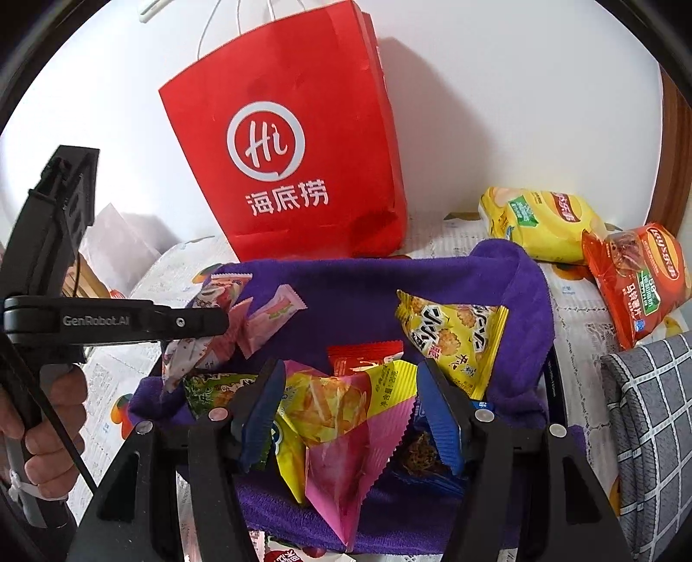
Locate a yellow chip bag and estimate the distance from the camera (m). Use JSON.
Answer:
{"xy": [541, 225], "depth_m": 0.218}

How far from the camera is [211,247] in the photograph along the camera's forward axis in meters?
0.43

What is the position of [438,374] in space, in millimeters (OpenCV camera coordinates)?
(34, 32, 98)

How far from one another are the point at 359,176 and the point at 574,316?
0.24 metres

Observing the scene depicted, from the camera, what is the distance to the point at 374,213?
0.842 feet

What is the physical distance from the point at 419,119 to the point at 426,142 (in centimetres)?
3.3

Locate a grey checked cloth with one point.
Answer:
(649, 432)

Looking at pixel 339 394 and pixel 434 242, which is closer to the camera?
pixel 339 394

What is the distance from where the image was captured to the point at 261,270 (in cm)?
27.4

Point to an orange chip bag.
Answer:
[640, 277]

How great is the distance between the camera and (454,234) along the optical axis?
0.31m

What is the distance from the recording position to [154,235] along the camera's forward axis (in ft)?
1.66

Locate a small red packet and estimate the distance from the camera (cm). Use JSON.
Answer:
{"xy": [363, 359], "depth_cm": 18.2}

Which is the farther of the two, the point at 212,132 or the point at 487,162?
the point at 487,162

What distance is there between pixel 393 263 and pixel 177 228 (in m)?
0.50

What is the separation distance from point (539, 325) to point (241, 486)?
0.21 m

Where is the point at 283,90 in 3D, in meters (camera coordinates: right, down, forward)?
(-0.059, -0.175, 0.175)

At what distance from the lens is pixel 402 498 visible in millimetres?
118

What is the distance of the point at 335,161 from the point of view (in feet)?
0.72

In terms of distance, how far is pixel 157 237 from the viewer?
0.51m

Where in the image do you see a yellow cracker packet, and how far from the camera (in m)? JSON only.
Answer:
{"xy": [450, 333], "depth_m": 0.155}

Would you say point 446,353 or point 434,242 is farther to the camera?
point 434,242
